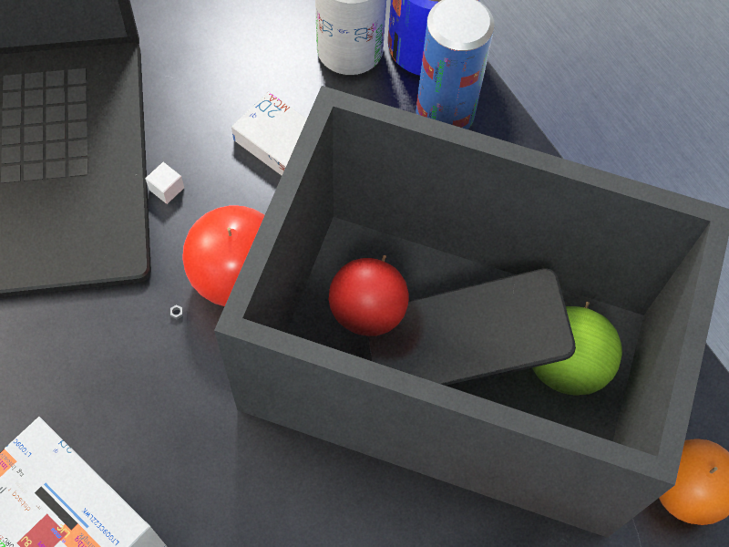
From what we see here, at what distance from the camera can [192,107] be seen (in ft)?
3.04

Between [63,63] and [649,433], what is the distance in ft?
1.98

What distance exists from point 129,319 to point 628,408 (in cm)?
40.2

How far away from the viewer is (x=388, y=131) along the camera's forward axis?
0.73 metres

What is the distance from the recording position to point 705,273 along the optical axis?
26.84 inches

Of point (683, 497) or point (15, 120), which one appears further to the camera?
point (15, 120)

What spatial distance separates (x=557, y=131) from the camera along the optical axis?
174.8cm

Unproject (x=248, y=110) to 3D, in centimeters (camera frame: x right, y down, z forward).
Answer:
(-10.2, -14.3, 90.1)

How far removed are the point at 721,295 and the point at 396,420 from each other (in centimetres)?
108.1

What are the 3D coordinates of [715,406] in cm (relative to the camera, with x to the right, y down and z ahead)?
(28.1, 10.6, 82.2)

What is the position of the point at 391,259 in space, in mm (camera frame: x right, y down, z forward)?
(23, -12, 866)

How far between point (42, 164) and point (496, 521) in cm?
48.1

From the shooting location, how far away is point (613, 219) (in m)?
0.74

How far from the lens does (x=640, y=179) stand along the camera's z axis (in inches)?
67.44

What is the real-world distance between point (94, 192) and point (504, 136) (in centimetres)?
36.3

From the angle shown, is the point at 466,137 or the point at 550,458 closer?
the point at 550,458

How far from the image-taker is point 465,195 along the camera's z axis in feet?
2.55

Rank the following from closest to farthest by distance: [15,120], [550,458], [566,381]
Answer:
[550,458], [566,381], [15,120]

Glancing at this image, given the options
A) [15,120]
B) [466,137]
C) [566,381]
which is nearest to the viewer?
[466,137]

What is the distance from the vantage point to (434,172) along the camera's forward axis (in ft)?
2.50

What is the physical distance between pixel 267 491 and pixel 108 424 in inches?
5.35

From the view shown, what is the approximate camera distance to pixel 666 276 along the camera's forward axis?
78.3 cm

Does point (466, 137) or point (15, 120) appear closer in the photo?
point (466, 137)
